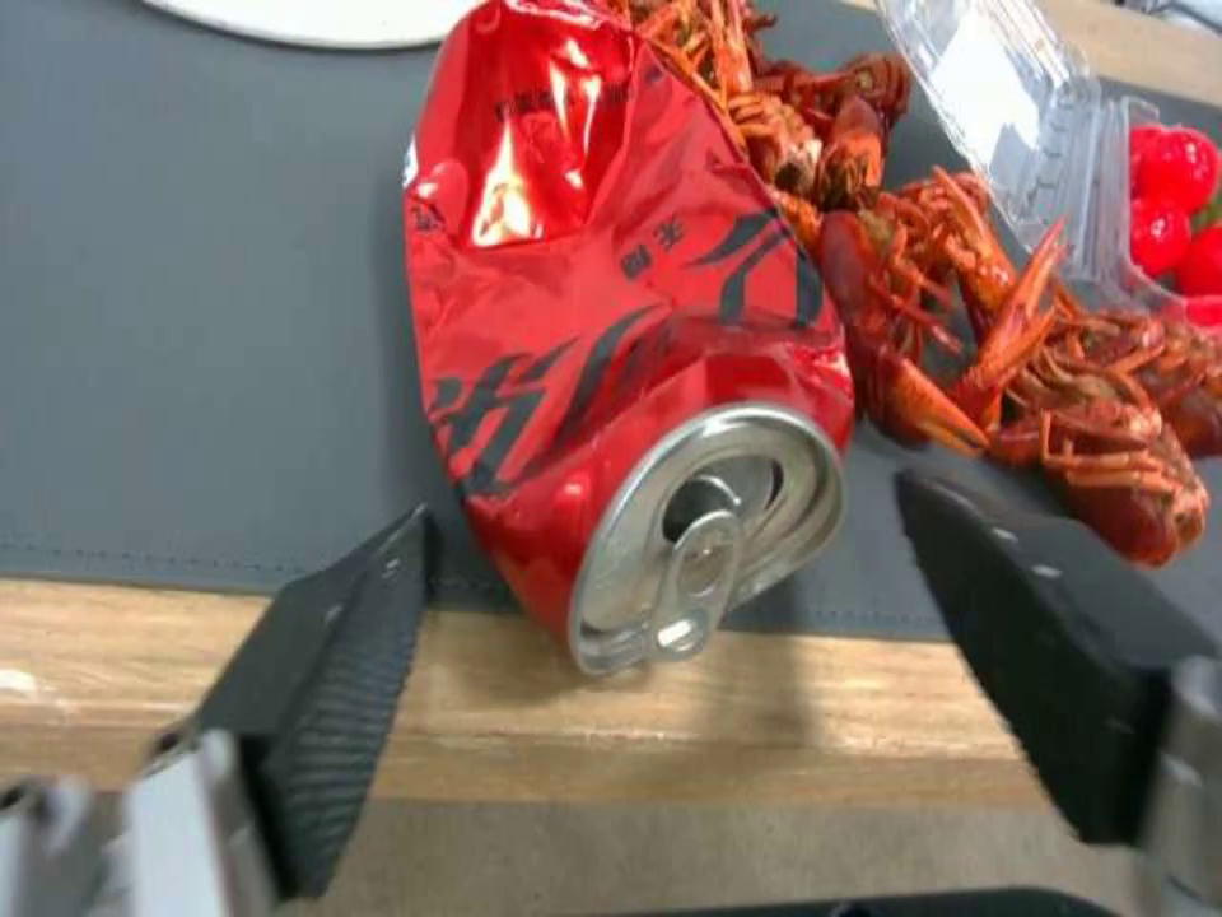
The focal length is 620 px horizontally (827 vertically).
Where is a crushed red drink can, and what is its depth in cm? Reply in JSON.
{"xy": [638, 386], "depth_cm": 9.5}
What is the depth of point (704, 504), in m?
0.10
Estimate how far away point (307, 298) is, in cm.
15.6
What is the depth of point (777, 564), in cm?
10.9
